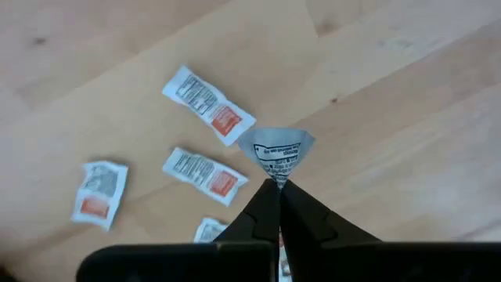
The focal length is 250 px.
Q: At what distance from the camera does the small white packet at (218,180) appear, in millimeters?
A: 197 mm
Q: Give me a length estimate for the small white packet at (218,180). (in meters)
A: 0.058 m
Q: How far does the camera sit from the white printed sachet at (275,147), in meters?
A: 0.105 m
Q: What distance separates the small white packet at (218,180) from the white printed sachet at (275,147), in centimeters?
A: 10.3 cm
